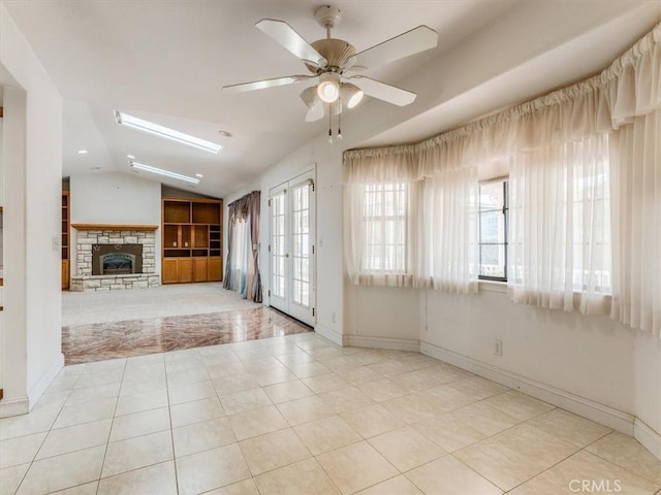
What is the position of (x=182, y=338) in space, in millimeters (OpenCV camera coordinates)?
(-1878, 1158, 4160)

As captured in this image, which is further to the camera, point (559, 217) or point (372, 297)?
point (372, 297)

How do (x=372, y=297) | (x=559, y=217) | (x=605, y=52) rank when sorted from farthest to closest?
(x=372, y=297) → (x=559, y=217) → (x=605, y=52)

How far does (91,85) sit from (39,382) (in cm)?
251

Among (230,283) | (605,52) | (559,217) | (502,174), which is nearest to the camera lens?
(605,52)

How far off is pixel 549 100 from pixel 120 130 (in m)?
5.99

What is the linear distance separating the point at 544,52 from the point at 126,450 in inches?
129

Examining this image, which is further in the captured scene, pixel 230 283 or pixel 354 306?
pixel 230 283

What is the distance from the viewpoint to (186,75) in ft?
8.86

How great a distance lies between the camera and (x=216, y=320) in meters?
5.17

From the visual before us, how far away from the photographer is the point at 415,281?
3.47m

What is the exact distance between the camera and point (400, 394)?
2.58 metres

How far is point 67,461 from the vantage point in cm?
178

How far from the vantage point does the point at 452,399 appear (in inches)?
98.1

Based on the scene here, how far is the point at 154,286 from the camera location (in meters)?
9.29

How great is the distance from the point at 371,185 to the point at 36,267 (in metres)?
3.04

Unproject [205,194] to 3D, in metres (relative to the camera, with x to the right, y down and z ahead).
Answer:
(-3.92, -1.66, 10.25)

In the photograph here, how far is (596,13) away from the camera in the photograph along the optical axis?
5.32ft

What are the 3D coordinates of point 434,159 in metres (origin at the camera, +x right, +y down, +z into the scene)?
(1.01, -0.86, 3.19)

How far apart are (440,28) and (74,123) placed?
5.52 m

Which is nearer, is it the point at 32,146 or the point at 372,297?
the point at 32,146

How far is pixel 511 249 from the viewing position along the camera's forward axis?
103 inches

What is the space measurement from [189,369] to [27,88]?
2.55m
